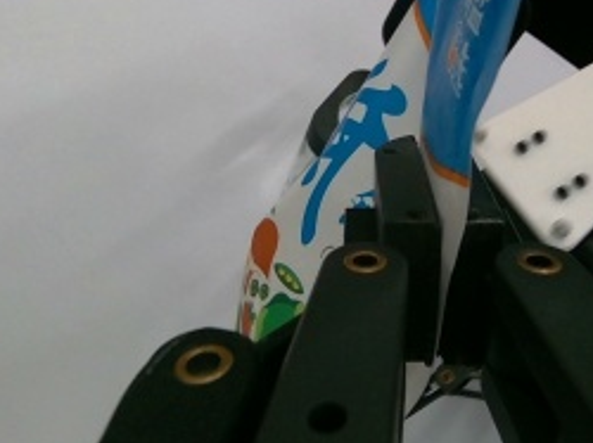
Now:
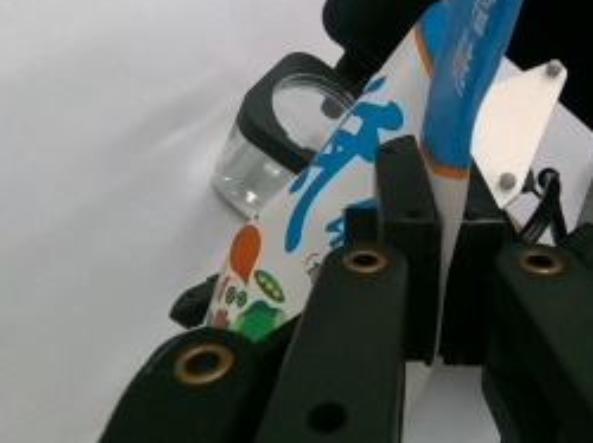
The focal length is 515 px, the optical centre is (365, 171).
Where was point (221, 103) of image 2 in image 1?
[287, 119]
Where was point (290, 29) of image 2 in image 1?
[351, 47]
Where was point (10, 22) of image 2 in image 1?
[101, 54]
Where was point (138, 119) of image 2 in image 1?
[214, 138]
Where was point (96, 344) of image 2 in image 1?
hidden
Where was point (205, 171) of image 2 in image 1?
[276, 185]
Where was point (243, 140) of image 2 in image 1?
[312, 155]
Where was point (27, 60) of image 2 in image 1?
[116, 88]
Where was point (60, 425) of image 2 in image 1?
hidden
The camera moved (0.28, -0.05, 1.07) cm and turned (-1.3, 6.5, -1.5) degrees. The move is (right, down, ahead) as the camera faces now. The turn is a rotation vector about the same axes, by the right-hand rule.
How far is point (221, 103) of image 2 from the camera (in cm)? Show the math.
Same point in image 1: (287, 119)
Lens distortion: small
With the camera's turn undone = (287, 119) rotated by (1.3, -6.5, 1.5) degrees = (227, 103)
Shift in x = 227 - 221 = 6 px, too small to triangulate
Depth by eye ≈ 36.5 cm
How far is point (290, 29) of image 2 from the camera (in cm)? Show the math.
Same point in image 1: (351, 47)
Lens distortion: small
With the camera's turn undone = (351, 47) rotated by (1.3, -6.5, 1.5) degrees = (295, 32)
Shift in x = 295 - 290 = 5 px, too small to triangulate
Depth by eye ≈ 44.3 cm
